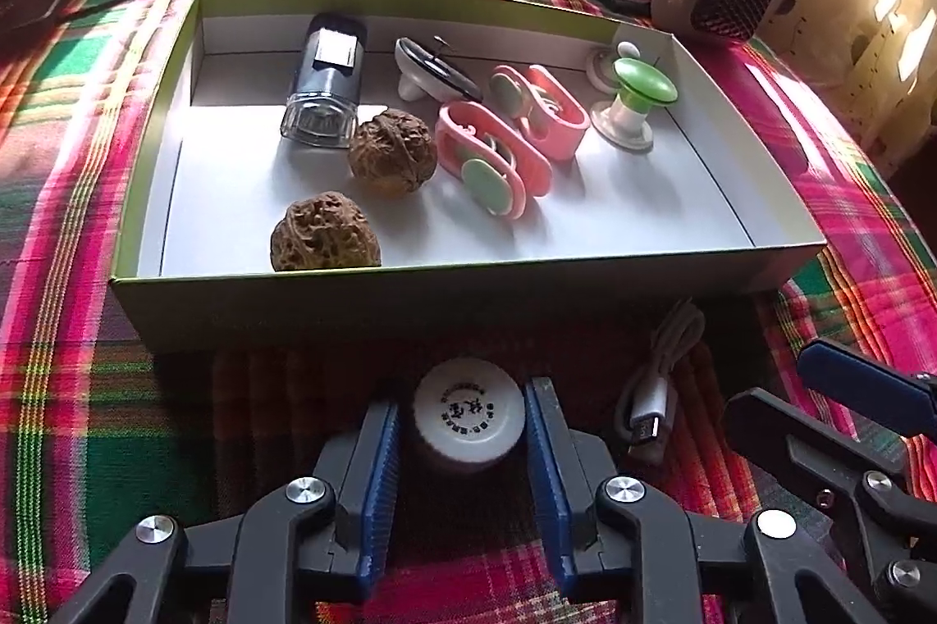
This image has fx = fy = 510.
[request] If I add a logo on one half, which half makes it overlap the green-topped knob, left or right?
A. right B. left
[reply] A
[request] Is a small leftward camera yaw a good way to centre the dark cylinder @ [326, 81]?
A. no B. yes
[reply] B
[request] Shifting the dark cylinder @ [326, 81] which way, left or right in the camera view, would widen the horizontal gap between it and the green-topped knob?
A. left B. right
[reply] A
